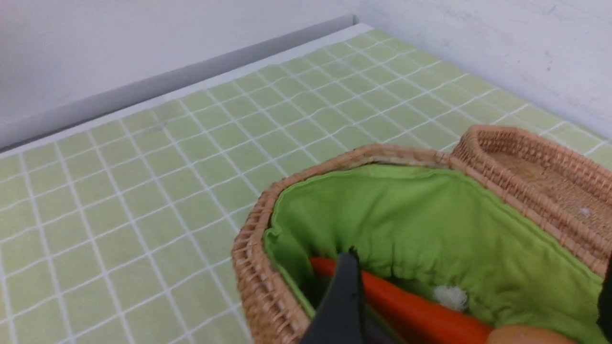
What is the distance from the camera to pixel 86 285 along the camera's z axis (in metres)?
0.391

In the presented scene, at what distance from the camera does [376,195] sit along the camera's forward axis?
1.045 ft

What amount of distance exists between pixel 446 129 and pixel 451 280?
0.831ft

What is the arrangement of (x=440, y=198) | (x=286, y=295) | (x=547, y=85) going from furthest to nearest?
1. (x=547, y=85)
2. (x=440, y=198)
3. (x=286, y=295)

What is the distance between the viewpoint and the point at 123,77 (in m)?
0.646

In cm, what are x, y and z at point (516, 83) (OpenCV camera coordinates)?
(25.8, -12.3, 56.0)

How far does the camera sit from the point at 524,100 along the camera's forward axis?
22.17 inches

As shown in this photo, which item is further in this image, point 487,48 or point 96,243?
point 487,48

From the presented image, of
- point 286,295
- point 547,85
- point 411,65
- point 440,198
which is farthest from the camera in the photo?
point 411,65

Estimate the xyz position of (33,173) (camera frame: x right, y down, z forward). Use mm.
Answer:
(-330, -8, 511)

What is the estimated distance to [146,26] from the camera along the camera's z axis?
61.9cm

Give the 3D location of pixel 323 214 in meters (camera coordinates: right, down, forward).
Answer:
(0.006, 0.025, 0.309)

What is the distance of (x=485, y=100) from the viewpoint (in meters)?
0.574

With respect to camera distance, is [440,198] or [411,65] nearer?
[440,198]

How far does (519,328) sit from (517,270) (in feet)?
0.121

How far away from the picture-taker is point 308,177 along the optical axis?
0.957 ft

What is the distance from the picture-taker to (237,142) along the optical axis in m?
0.537

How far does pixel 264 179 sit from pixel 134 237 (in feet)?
0.476

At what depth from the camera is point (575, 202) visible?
37.1cm

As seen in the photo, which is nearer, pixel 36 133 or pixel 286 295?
pixel 286 295

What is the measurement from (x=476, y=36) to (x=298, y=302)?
48.6cm

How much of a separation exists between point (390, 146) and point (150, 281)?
0.807 ft

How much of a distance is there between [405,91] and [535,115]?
165mm
